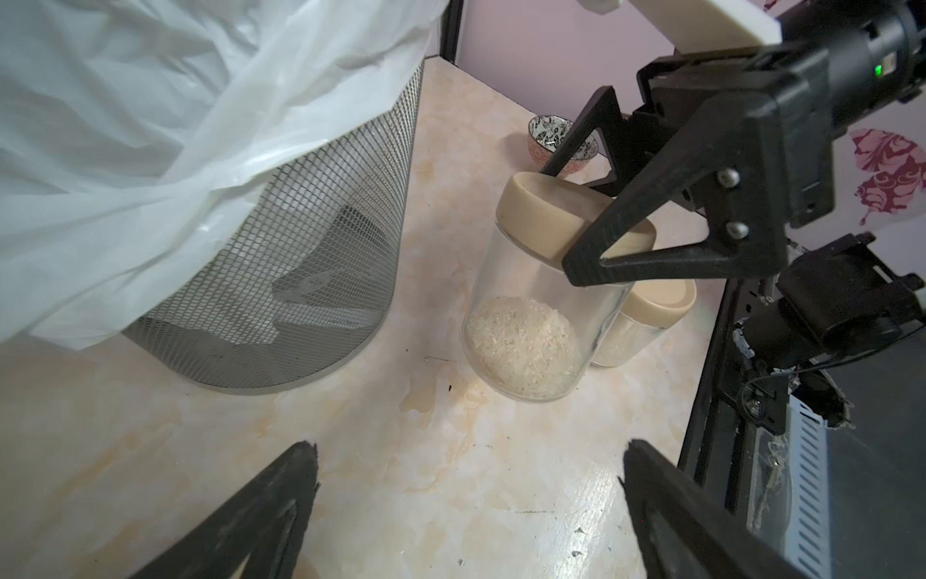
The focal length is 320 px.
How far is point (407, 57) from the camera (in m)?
0.121
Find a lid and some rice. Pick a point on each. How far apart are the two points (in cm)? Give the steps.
Lid: pixel (660, 300), depth ≈ 25.5 cm
Rice: pixel (522, 338), depth ≈ 16.6 cm
Gap in the image plane ≈ 12.6 cm
Depth gap = 25.5 - 16.6 = 8.9 cm
Distance = sqrt(gap in the image plane^2 + depth gap^2) = sqrt(12.6^2 + 8.9^2) = 15.4 cm
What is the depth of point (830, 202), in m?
0.103
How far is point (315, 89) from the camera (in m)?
0.099
